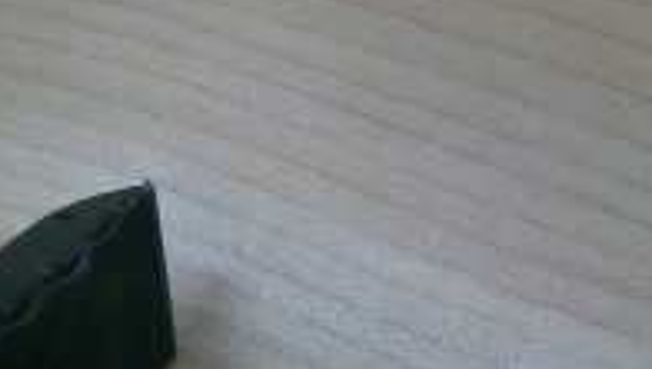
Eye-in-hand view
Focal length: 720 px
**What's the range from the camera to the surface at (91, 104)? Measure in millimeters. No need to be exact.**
121

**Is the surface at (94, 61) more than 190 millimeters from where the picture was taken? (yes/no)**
No

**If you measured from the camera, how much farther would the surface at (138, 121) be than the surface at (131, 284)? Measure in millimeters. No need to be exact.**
36

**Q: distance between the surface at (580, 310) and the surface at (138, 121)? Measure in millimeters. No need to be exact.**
72

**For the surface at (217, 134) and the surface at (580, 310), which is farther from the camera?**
surface at (217, 134)

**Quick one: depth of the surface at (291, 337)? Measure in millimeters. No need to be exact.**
99

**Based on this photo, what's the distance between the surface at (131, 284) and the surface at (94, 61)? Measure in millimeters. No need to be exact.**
54

